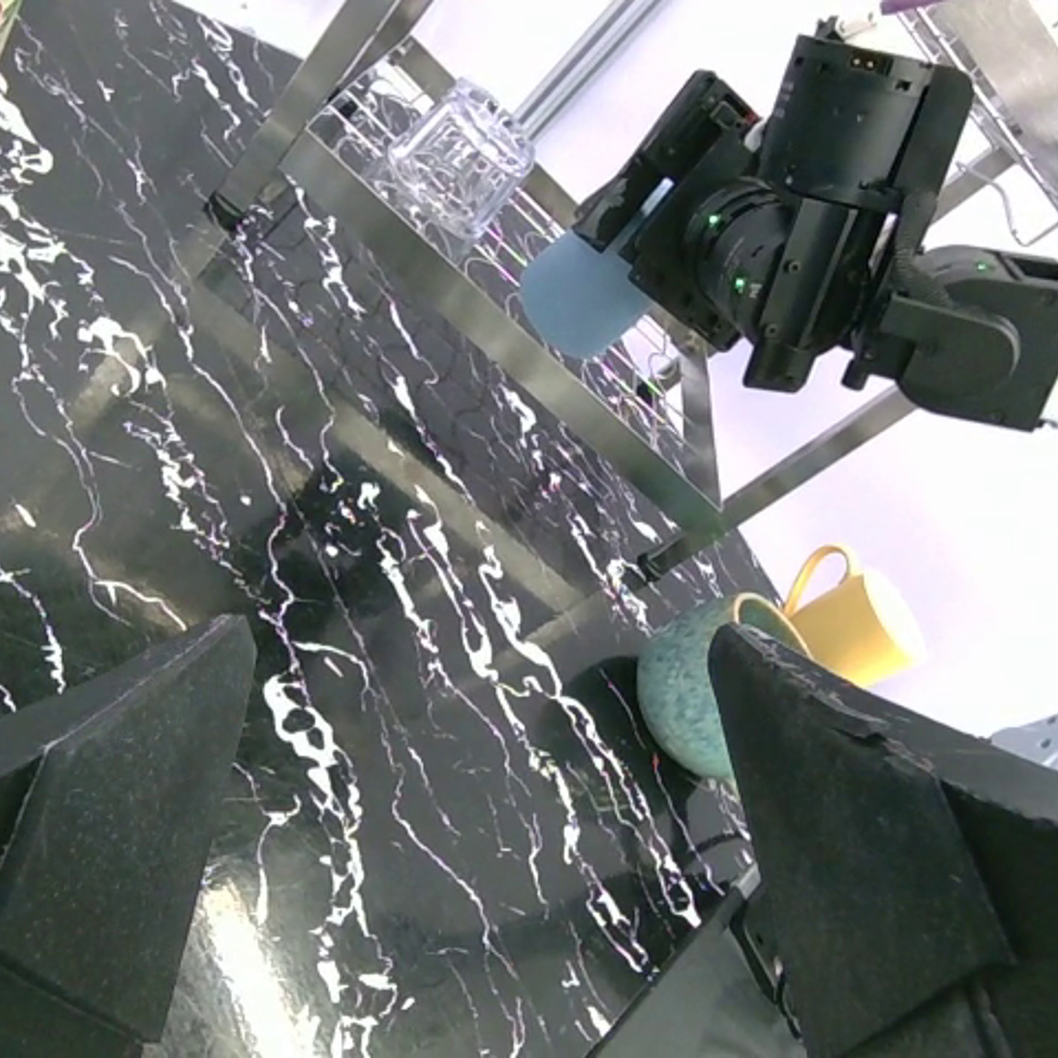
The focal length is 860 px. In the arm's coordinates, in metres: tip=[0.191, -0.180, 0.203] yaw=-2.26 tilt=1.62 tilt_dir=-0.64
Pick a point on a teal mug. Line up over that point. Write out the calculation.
Teal mug: pixel (673, 688)
Spot straight below the gripper: (52, 944)
Offset right in the picture ≈ 0.284 m
Offset up in the picture ≈ 0.204 m
Picture right, in the arm's axes = (cos(yaw), sin(yaw)) = (cos(-2.26), sin(-2.26)) = (-0.636, -0.772)
Picture up, in the arm's axes = (-sin(yaw), cos(yaw)) = (0.772, -0.636)
Move = offset right * picture right + offset up * picture up = 0.284 * (-0.636, -0.772) + 0.204 * (0.772, -0.636) = (-0.023, -0.349) m
Target = tip + move = (0.191, -0.180) + (-0.023, -0.349) = (0.168, -0.529) m
Length of the move = sqrt((-0.023)^2 + (-0.349)^2) = 0.350 m
Lined up before the move (within 0.02 m)? 0.350 >= 0.02, so no
